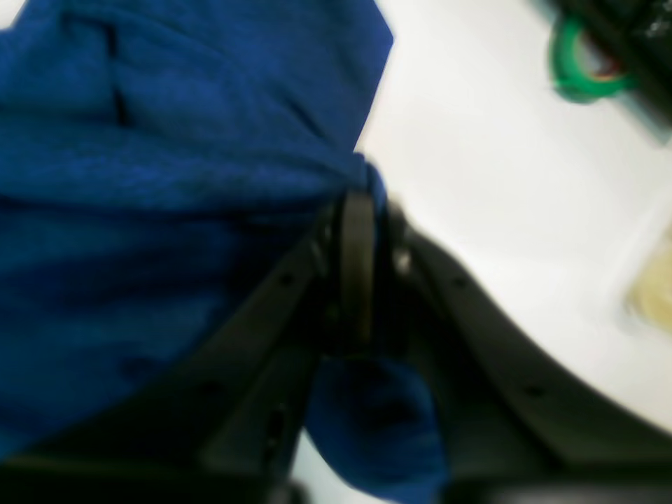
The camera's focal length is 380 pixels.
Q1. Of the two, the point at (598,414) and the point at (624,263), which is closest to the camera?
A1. point at (598,414)

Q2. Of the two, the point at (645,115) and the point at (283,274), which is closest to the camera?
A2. point at (283,274)

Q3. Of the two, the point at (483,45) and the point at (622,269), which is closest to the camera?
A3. point at (483,45)

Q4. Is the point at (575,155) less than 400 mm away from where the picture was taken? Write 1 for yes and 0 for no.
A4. 1

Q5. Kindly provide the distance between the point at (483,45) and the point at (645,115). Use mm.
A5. 122

